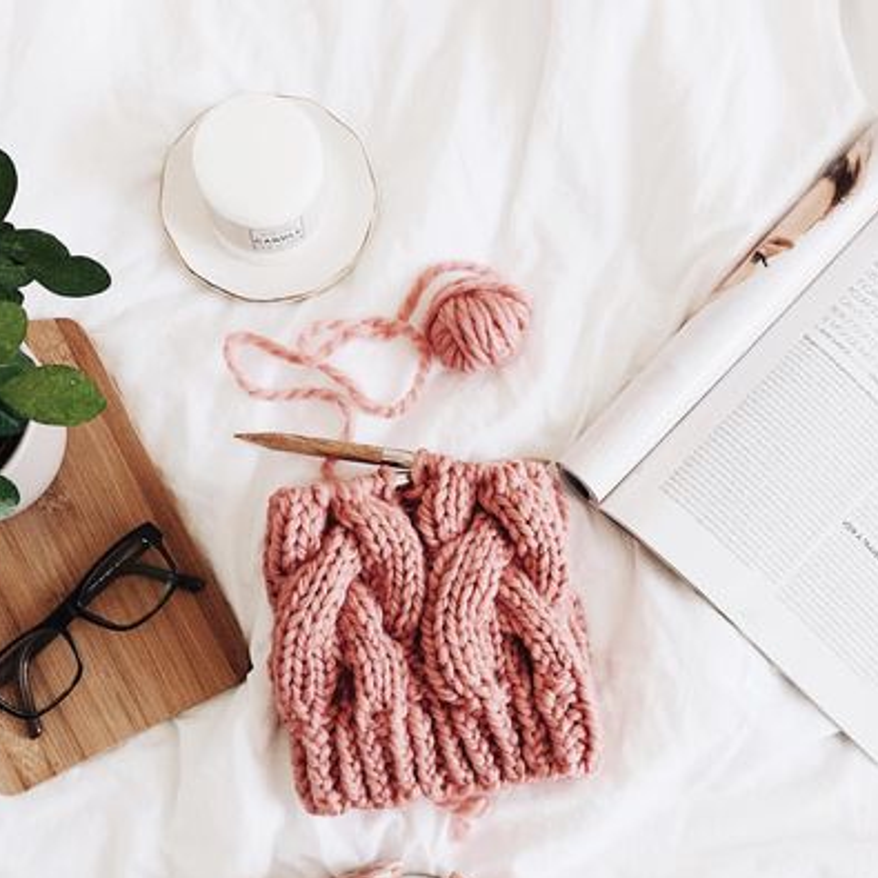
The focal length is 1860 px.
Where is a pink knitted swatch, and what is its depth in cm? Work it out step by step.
Position in the image: (425, 634)
Endpoints: (416, 456), (447, 803)
Apparent span = √((447 − 416)² + (803 − 456)²) = 348 px
Actual span ≈ 19.9 cm
Distance from the camera = focal length × actual span / apparent span = 1860 × 19.9 / 348 = 106.4 cm
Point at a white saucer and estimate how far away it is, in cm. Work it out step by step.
Position in the image: (287, 263)
Endpoints: (174, 243), (374, 201)
Apparent span = √((374 − 174)² + (243 − 201)²) = 204 px
Actual span ≈ 12.3 cm
Distance from the camera = focal length × actual span / apparent span = 1860 × 12.3 / 204 = 112.1 cm
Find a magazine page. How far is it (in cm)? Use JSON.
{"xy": [750, 298], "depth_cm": 109.7}
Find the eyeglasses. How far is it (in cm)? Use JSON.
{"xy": [92, 603], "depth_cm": 109.3}
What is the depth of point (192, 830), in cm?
109.1
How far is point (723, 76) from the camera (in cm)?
111.4
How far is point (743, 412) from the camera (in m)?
1.099
